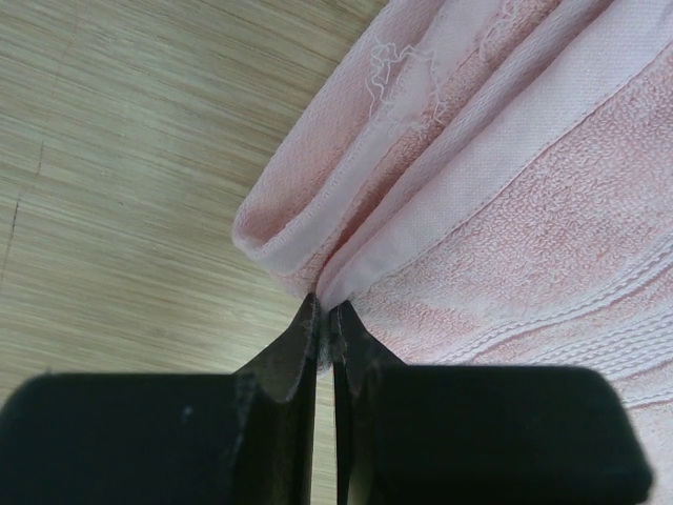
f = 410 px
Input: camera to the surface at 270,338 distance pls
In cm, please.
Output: Approximately 17.6 cm
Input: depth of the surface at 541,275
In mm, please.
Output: Approximately 145 mm
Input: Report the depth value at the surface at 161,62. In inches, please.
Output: Approximately 4.6 in
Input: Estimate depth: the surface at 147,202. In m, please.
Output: Approximately 0.140 m
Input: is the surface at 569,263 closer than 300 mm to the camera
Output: Yes
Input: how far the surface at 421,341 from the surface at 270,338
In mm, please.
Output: Approximately 63 mm
